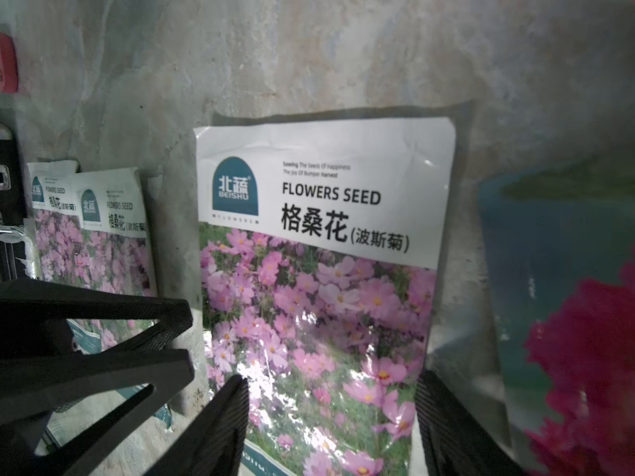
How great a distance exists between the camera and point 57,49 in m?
0.216

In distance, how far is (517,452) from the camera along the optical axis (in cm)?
7.8

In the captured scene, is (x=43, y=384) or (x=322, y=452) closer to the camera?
(x=43, y=384)

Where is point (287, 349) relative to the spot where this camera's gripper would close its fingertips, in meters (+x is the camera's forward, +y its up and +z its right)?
(0.024, 0.004, -0.017)

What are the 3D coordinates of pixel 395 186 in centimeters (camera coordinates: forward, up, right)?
(9.0, 1.6, 2.7)

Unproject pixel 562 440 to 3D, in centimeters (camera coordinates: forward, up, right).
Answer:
(7.1, -5.2, 6.7)

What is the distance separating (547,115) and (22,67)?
412 millimetres

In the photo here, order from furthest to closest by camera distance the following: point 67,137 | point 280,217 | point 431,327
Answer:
1. point 67,137
2. point 280,217
3. point 431,327

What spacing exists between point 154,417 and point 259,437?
0.448 feet

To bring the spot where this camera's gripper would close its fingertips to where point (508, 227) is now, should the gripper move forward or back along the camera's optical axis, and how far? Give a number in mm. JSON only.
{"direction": "back", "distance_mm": 22}

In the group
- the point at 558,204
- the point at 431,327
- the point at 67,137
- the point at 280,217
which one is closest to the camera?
the point at 558,204

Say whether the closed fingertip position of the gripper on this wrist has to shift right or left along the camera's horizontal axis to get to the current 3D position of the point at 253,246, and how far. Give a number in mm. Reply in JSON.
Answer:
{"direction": "left", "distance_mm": 32}

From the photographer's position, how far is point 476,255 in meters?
0.080

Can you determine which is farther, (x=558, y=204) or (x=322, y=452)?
(x=322, y=452)

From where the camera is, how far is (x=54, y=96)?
0.231m

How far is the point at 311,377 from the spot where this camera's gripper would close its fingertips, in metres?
0.021

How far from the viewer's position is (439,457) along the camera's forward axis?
78mm

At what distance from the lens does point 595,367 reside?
66mm

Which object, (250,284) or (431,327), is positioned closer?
(431,327)

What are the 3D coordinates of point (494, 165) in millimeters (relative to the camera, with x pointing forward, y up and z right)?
(74, 19, 50)

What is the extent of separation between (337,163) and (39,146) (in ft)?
1.084

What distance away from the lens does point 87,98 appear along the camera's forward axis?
0.200 m

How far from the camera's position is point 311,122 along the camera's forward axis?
102 mm

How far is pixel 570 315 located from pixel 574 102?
5.1 cm

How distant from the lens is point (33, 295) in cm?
12.9

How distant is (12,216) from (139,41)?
29.4 cm

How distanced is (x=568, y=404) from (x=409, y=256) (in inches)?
2.16
